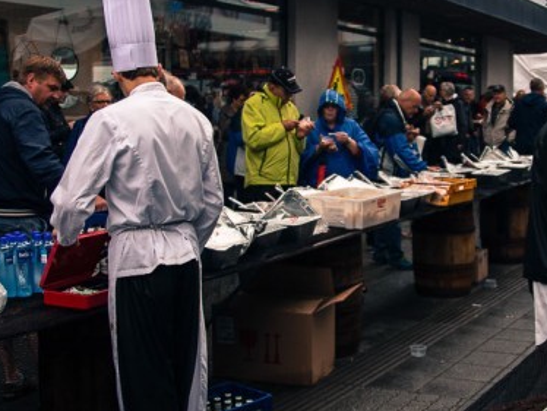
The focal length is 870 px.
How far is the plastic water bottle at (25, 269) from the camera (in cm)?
407.4
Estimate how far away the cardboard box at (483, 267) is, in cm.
907.8
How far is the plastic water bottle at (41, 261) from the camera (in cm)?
414.1
